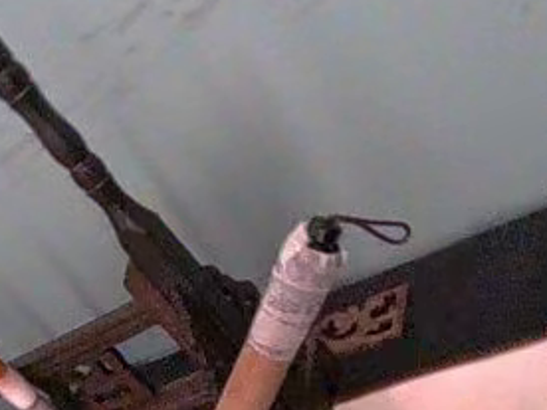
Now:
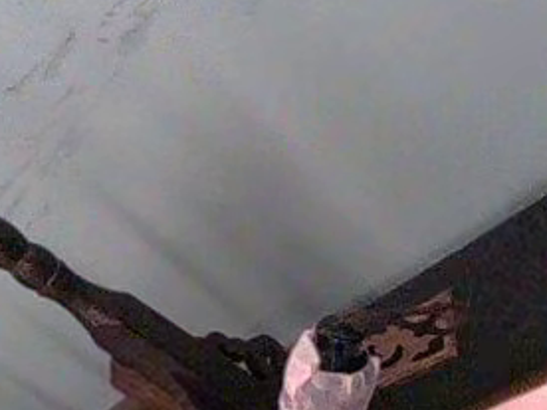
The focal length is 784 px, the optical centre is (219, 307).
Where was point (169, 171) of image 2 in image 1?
[196, 136]
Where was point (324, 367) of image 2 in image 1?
[310, 244]
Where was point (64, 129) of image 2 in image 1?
[118, 81]
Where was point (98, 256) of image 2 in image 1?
hidden
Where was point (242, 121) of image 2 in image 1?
[267, 107]
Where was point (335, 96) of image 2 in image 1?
[348, 103]
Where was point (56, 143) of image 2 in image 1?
[108, 91]
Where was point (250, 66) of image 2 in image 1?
[285, 62]
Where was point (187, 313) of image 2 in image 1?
hidden
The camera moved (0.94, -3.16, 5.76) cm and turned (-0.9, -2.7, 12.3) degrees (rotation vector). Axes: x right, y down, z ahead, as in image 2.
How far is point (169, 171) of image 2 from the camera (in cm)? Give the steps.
Same point in image 1: (196, 136)
Lens distortion: small
Without the rotation = (196, 136) rotated by (0.9, 2.7, -12.3) degrees = (195, 128)
Parallax in y = 128 - 171 = -43 px
Pixels from centre = 128 - 307 = -179 px
Depth = (focal length * move down - pixels from centre * move ahead) / parallax = (784 * (-3.16) - (-179) * 5.76) / (-43) = (-2477.44 - (-1031.04)) / (-43) = -1446.4 / (-43) = 33.6 cm
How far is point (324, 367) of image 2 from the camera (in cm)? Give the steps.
Same point in image 1: (310, 244)
Lens distortion: small
Without the rotation = (310, 244) rotated by (0.9, 2.7, -12.3) degrees = (331, 209)
Parallax in y = 209 - 367 = -158 px
Pixels from centre = 209 - 307 = -98 px
Depth = (focal length * move down - pixels from centre * move ahead) / parallax = (784 * (-3.16) - (-98) * 5.76) / (-158) = (-2477.44 - (-564.48)) / (-158) = -1912.96 / (-158) = 12.1 cm
